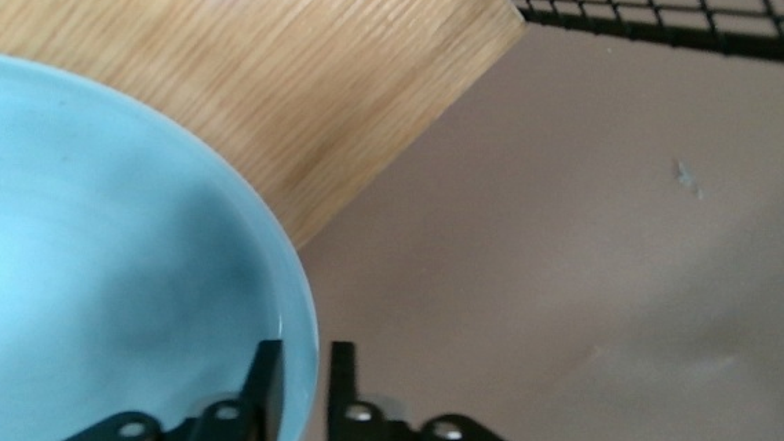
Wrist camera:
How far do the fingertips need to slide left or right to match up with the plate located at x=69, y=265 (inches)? left 3 in
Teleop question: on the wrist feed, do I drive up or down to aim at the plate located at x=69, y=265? up
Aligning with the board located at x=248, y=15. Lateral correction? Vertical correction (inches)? left 1 in / up 4 in
